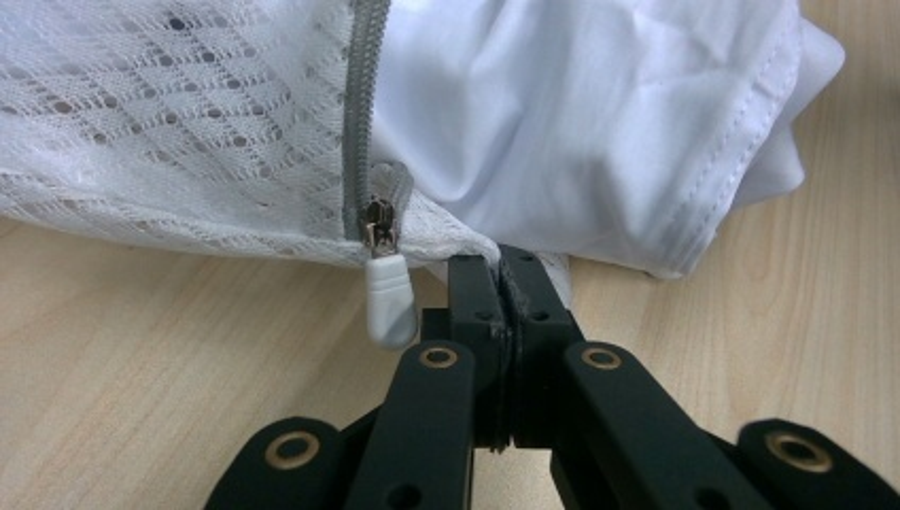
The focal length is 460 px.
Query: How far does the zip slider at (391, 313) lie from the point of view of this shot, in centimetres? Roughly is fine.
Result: 8 cm
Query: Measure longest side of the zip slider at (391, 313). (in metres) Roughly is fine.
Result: 0.03 m
